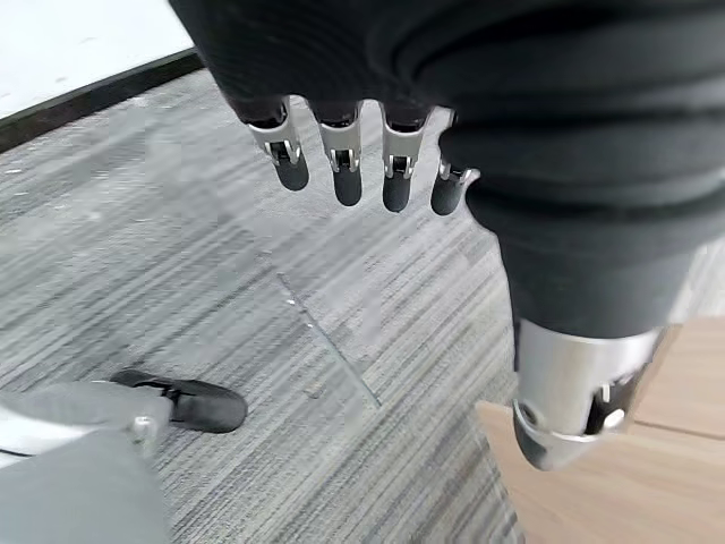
distance from camera to the spot at pixel 242,357 (centimetres): 57.2
the spot at pixel 74,81 depth from viewpoint (centimetres): 47.7
depth reading for the spot at pixel 459,281 (centimetres): 76.4
the spot at pixel 192,269 camera depth (centimetres): 56.0
